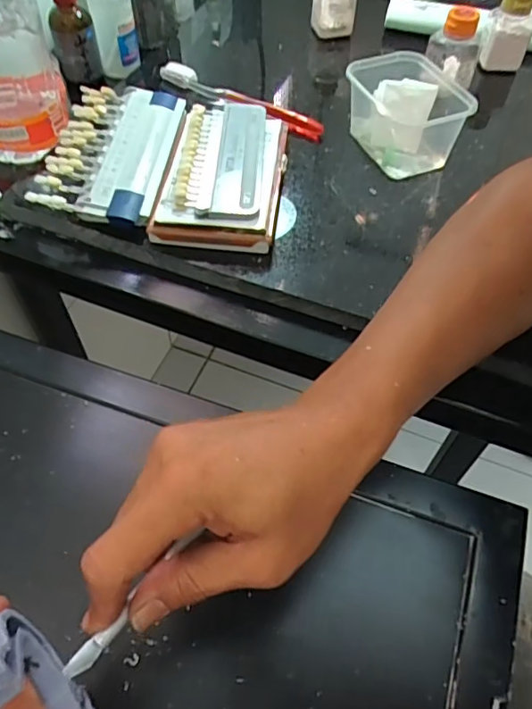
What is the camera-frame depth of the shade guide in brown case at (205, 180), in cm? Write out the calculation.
Opposite edges: (230, 103), (212, 250)
True size across the view ~ 12.4 cm
Size in pixels = sqrt((230 - 212)**2 + (250 - 103)**2) = 148 px
Focal length ~ 540 px
Distance from the camera = focal length * true size / size in pixels = 540 * 12.4 / 148 = 45.2 cm
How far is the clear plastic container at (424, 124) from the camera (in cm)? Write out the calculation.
Opposite edges: (350, 108), (477, 108)
True size across the view ~ 11.3 cm
Size in pixels = 477 - 350 = 127 px
Distance from the camera = focal length * true size / size in pixels = 540 * 11.3 / 127 = 48.0 cm
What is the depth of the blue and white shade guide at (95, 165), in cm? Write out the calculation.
Opposite edges: (136, 88), (89, 221)
True size across the view ~ 12.3 cm
Size in pixels = sqrt((136 - 89)**2 + (221 - 88)**2) = 141 px
Distance from the camera = focal length * true size / size in pixels = 540 * 12.3 / 141 = 47.1 cm
